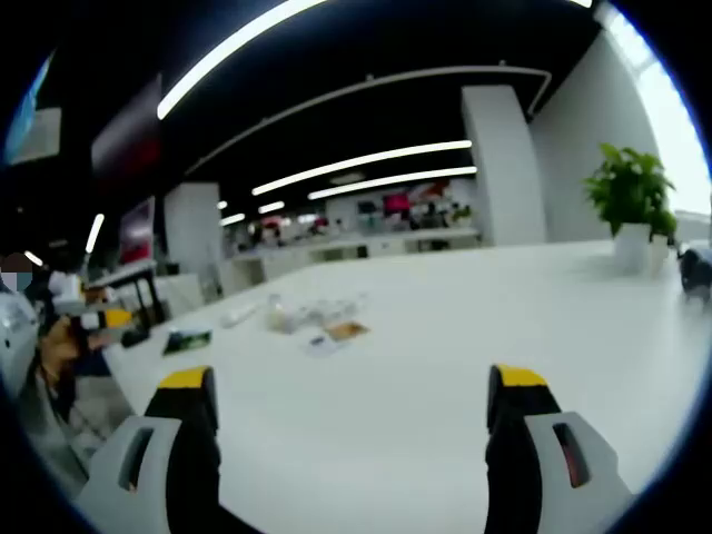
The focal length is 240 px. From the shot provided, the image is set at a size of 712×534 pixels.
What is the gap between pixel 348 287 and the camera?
72.8 cm

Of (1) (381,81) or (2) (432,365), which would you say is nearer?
(2) (432,365)

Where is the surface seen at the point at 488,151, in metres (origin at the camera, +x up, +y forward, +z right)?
(1.359, 2.222, 1.601)

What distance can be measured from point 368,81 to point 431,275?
2.569 m

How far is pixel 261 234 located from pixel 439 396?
5585mm

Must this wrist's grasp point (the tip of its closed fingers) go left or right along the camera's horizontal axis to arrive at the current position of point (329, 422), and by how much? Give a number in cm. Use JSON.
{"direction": "left", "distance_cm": 3.5}

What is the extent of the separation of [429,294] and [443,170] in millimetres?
5260

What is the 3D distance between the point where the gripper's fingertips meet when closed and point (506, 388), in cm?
7.6

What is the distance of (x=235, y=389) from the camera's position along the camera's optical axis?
0.254 meters

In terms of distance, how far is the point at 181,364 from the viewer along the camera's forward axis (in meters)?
0.314

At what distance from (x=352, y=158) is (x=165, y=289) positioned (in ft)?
14.340

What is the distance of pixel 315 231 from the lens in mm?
5463

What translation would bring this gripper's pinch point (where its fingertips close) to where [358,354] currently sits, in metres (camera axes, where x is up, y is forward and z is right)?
(-0.072, 0.199, -0.004)

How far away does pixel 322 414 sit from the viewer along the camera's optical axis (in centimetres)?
20.8

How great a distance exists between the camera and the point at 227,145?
3.014 meters

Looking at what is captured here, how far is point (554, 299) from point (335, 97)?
3101 mm

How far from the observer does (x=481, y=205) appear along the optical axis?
2.790 meters

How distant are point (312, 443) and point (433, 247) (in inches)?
170.15

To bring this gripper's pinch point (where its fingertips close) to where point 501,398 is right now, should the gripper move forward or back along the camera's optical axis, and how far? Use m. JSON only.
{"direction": "back", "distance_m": 0.059}

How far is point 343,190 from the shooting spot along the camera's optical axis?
565.9 cm

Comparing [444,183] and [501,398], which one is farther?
[444,183]

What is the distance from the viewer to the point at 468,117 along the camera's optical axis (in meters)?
2.371

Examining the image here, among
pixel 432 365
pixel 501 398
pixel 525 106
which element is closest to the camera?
pixel 501 398

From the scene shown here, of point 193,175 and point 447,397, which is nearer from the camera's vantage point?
point 447,397

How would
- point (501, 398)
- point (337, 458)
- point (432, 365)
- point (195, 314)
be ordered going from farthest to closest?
point (195, 314) → point (432, 365) → point (337, 458) → point (501, 398)

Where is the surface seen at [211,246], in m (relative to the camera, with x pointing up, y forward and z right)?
(0.388, 3.946, -2.712)

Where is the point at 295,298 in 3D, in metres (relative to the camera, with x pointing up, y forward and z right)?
(-0.095, 0.685, -0.173)
